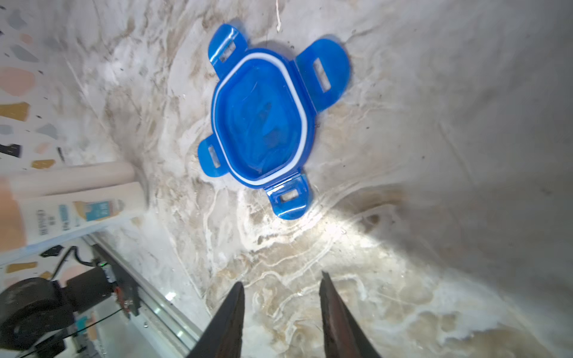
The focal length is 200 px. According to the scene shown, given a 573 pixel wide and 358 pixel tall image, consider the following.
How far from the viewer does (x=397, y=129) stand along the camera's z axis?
0.326ft

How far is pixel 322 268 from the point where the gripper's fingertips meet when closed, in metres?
0.052

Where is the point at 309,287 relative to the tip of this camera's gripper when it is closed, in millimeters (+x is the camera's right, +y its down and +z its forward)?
(20, 25, 53)

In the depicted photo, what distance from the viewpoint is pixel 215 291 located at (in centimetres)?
22.1

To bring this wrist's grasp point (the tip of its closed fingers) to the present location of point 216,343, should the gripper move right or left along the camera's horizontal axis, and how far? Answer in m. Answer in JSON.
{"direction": "left", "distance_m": 0.021}

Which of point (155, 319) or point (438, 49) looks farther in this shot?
point (155, 319)

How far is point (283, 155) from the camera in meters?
0.136

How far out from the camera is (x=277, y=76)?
12.2 centimetres

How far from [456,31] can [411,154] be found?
0.159ft

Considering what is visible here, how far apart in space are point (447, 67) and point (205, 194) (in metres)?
0.192

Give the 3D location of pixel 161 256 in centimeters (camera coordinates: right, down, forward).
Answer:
(-16.8, 10.2, 28.0)

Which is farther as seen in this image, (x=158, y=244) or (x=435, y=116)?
(x=158, y=244)

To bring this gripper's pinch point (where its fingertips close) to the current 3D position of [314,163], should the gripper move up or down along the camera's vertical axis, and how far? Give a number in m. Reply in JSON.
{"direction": "up", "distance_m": 0.059}

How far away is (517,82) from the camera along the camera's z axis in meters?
0.075

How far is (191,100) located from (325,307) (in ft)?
0.592

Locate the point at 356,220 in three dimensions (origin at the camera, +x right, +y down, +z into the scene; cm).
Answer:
(4.4, 2.4, 11.9)

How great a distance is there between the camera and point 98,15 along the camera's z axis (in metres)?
0.245

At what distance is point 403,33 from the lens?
91mm

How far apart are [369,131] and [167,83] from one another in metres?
0.191

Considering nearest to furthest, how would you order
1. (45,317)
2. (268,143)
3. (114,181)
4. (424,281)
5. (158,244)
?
(424,281), (268,143), (114,181), (158,244), (45,317)

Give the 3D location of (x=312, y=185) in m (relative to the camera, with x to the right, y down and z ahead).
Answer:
(0.019, 0.004, 0.131)

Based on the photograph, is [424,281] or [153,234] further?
[153,234]

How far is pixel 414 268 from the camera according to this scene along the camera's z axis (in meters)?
0.107

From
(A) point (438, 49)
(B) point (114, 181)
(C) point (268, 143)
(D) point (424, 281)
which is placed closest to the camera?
(A) point (438, 49)

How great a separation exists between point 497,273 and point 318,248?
8.6 cm

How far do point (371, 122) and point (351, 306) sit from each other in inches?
4.31

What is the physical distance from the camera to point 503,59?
7.6cm
